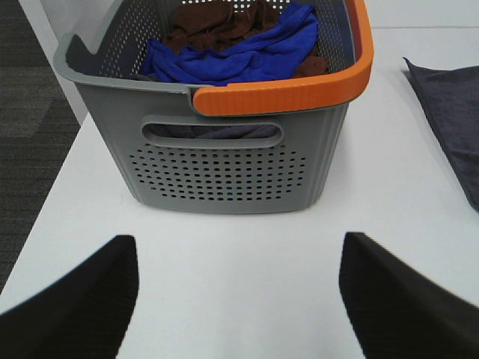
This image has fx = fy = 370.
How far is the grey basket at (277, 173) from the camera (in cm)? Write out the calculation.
Actual size ≈ 29.4 cm
Opposite edges: (65, 35), (316, 200)
Apparent size = √((316 - 65)² + (200 - 35)²) = 300 px
Distance from the camera = focal length × actual size / apparent size = 370 × 29.4 / 300 = 36.3 cm
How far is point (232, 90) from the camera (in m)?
0.267
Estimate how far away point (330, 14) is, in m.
0.468
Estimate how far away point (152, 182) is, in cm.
38.8
